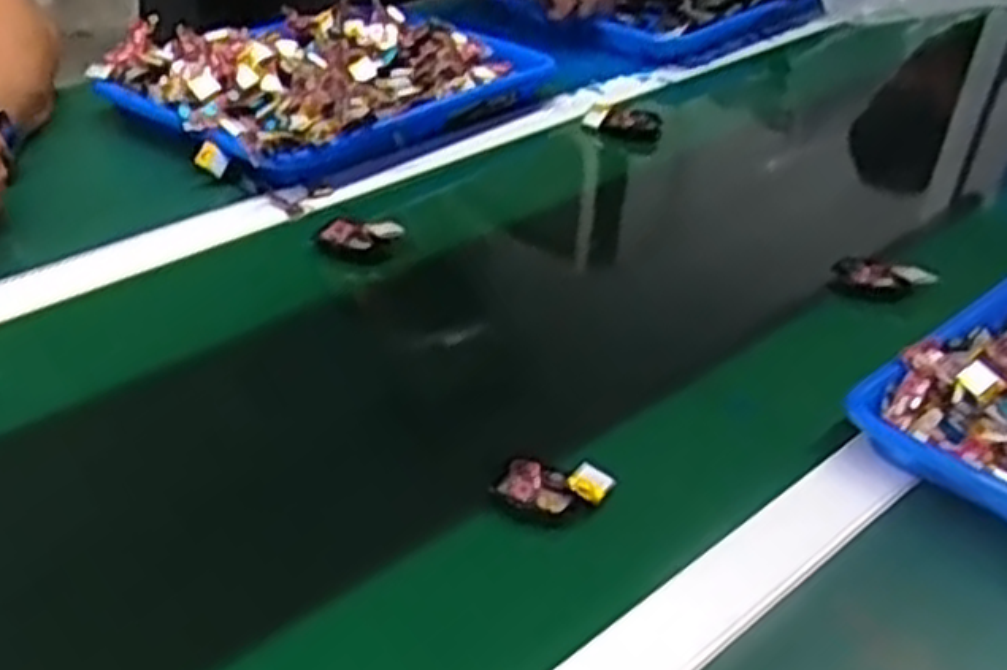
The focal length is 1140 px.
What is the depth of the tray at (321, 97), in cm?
95.1
